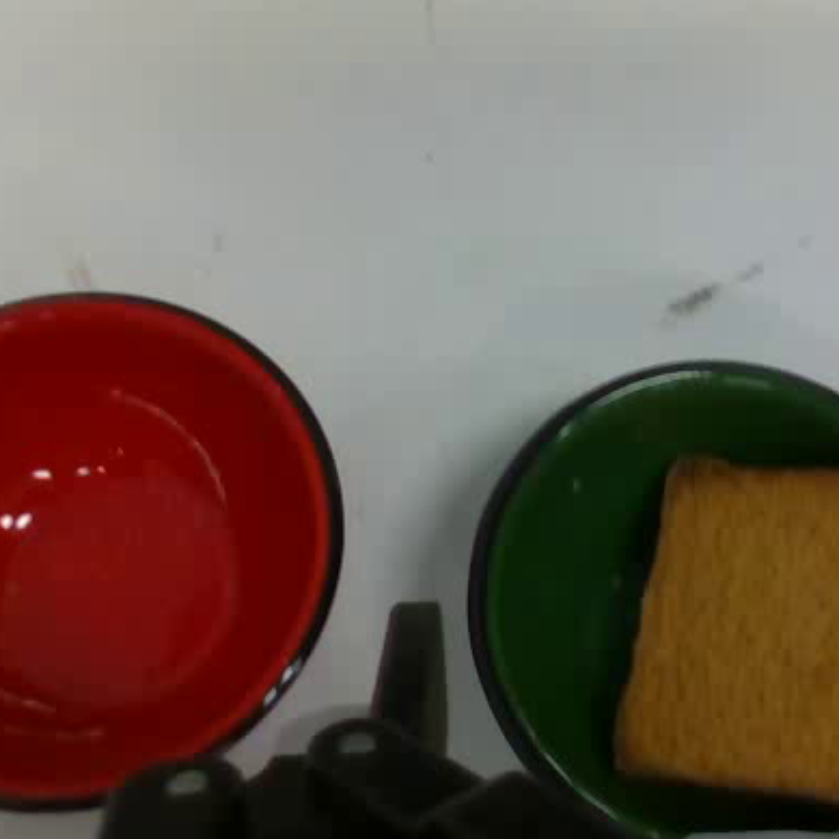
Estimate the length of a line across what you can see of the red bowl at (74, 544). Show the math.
Actual size ~ 15.0 cm
Opposite edges: (77, 296), (77, 807)
Size in pixels = 807 - 296 = 511 px
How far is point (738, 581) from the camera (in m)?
0.39
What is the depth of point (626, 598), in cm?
42.5
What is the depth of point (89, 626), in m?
0.42
